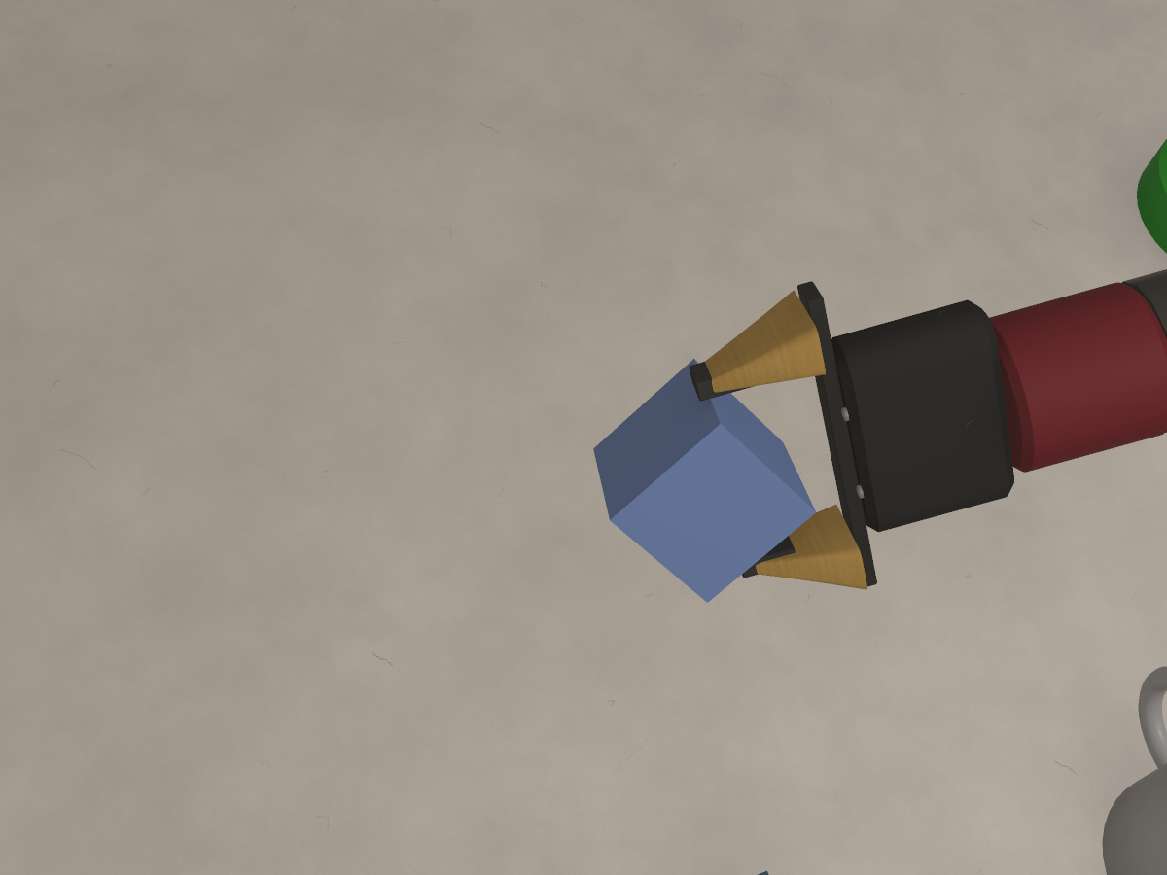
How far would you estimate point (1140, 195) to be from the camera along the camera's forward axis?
81.7 cm

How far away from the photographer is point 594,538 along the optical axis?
68.1 cm

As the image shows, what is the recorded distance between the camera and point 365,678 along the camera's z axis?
2.084 feet

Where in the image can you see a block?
[700,485]

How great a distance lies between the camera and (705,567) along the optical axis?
0.529m

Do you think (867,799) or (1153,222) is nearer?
(867,799)

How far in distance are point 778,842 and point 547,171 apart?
371mm

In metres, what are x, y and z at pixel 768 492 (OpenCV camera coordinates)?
(0.066, 0.020, 0.516)

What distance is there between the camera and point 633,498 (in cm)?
51.2

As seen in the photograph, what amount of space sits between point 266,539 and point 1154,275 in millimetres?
392

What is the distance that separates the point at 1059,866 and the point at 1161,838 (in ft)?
0.187

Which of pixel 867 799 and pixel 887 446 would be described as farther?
pixel 867 799

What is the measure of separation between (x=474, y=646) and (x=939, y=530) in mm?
235

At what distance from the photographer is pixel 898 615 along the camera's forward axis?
681 mm

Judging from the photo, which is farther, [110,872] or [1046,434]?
[110,872]

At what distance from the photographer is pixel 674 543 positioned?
523 mm

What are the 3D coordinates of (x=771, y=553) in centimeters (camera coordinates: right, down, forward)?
(7.2, 4.4, 55.3)

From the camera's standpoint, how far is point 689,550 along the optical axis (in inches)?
20.66
